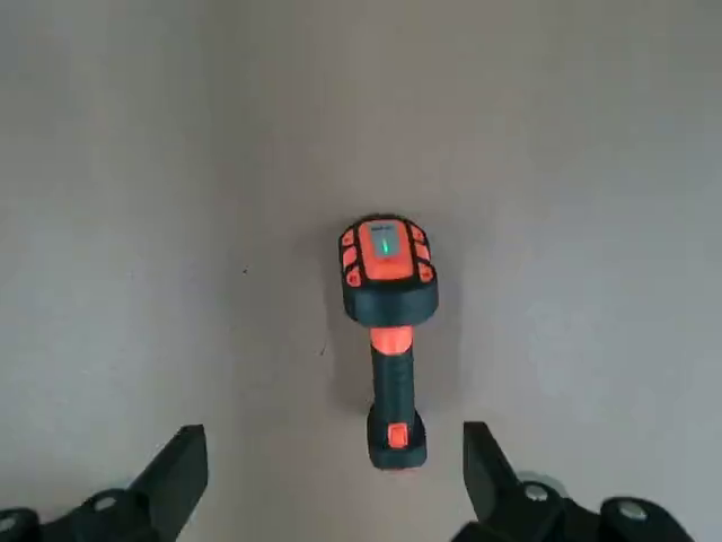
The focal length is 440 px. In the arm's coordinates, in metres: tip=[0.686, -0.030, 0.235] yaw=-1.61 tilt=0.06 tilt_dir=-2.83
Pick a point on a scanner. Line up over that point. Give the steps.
Scanner: at (387, 328)
Going straight down, the gripper lands at: (346, 316)
Offset right in the image: about 0.028 m
Offset up in the image: about -0.011 m
Image right, in the arm's axes = (cos(yaw), sin(yaw)) = (cos(-1.61), sin(-1.61)) = (-0.039, -0.999)
Image up, in the arm's axes = (-sin(yaw), cos(yaw)) = (0.999, -0.039)
Move = offset right * image right + offset up * image up = 0.028 * (-0.039, -0.999) + (-0.011) * (0.999, -0.039) = (-0.012, -0.028) m
New position = tip + move = (0.686, -0.030) + (-0.012, -0.028) = (0.674, -0.058) m
Distance to move = sqrt((-0.012)^2 + (-0.028)^2) = 0.030 m
Already lined up (within 0.02 m)? 0.030 >= 0.02, so no
